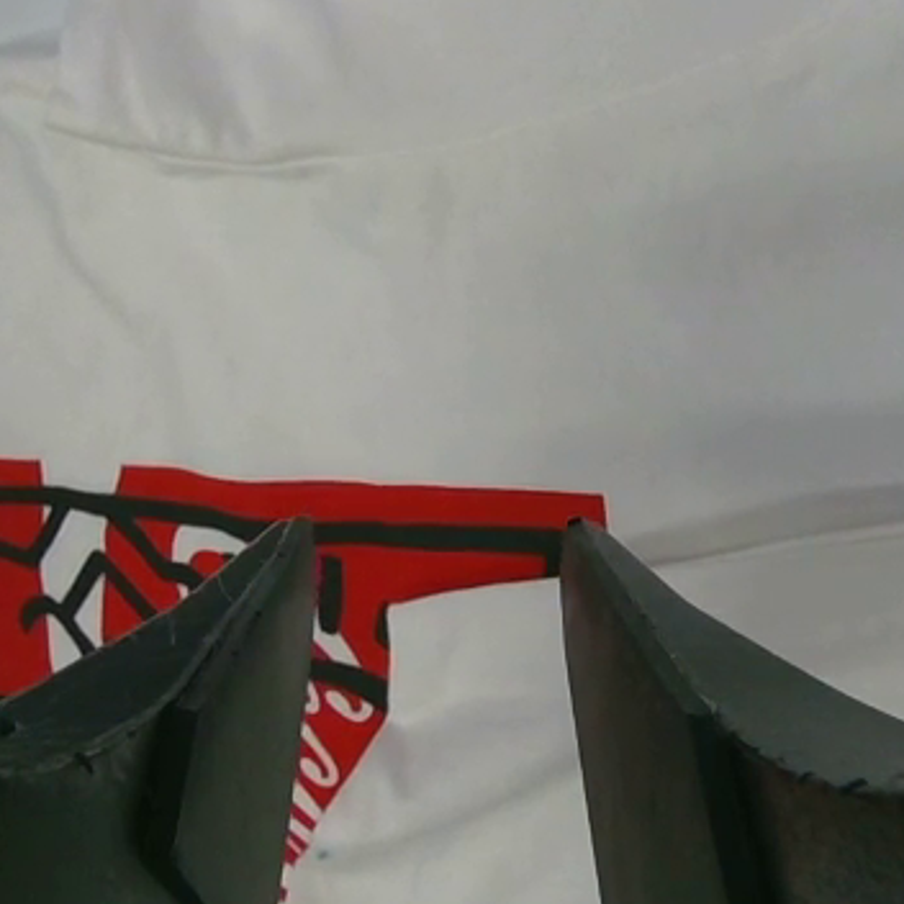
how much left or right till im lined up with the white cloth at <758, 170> Right: 6.2 cm
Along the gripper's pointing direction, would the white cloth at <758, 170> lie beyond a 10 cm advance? No
